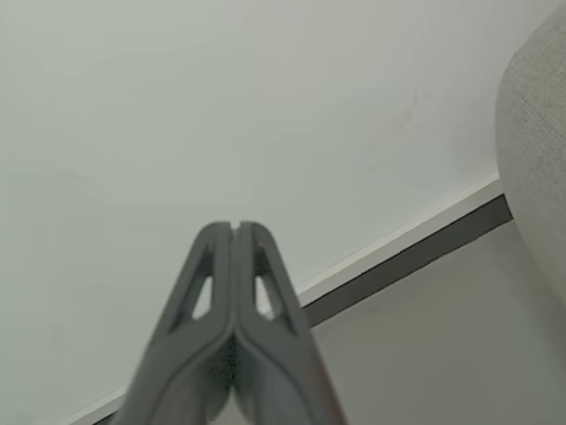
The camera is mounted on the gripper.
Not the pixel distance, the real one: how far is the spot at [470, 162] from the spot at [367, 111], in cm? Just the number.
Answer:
14.7
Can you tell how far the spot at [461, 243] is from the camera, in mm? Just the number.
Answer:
787
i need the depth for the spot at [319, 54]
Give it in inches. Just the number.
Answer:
25.2
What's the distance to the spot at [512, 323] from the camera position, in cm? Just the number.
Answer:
67.5
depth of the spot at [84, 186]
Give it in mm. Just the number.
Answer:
703
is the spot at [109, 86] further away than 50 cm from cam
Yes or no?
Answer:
yes
